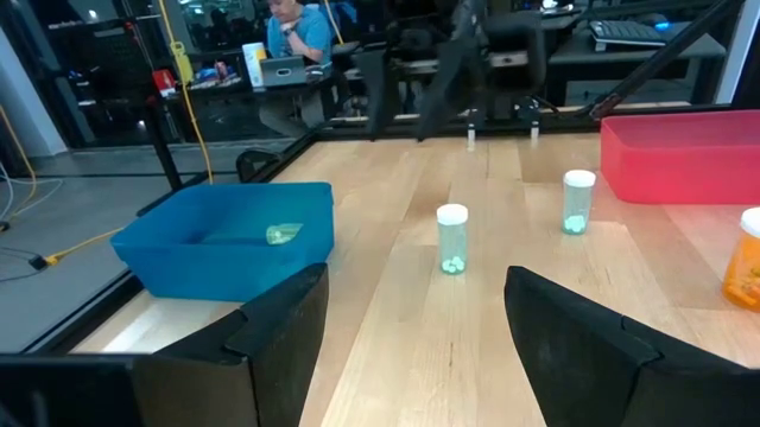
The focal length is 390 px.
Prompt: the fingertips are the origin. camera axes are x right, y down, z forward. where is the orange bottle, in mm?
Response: (258, 35, 178)

